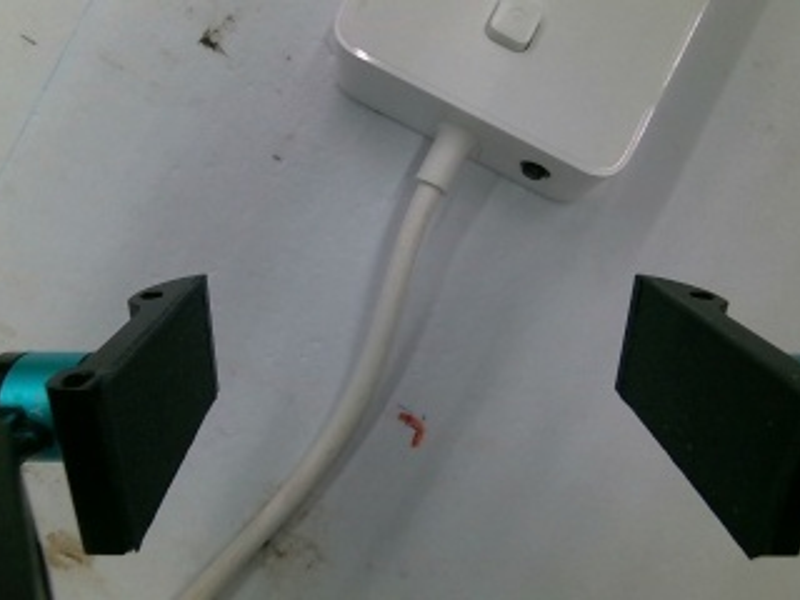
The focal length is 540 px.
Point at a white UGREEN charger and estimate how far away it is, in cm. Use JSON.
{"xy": [541, 71], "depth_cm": 14.1}
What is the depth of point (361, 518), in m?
0.17
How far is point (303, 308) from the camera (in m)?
0.17
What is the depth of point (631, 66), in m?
0.14
